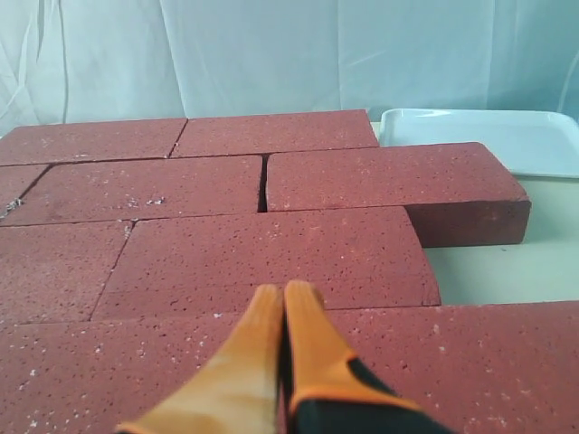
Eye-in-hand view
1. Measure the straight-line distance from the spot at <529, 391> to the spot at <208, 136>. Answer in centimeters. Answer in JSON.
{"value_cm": 41.9}
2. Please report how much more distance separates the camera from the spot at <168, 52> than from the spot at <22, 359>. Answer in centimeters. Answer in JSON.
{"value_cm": 39.5}
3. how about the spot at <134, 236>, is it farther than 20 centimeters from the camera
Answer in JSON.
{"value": true}
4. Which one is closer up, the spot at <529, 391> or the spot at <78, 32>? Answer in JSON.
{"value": "spot at <529, 391>"}
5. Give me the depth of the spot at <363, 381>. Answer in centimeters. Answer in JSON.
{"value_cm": 7.3}
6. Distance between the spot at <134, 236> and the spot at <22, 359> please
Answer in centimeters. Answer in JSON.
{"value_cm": 12.6}
